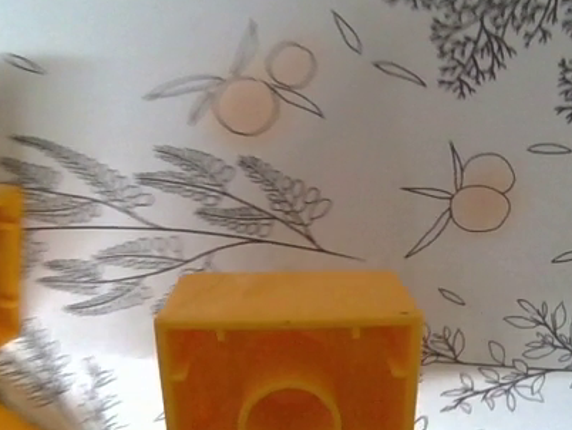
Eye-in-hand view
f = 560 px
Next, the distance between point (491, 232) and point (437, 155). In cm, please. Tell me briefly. Roughly 1.8 centimeters in a straight line.
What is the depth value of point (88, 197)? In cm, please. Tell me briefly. Looks like 11.0 centimeters.
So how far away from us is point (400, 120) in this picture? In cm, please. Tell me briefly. Estimated at 10.4 centimeters.
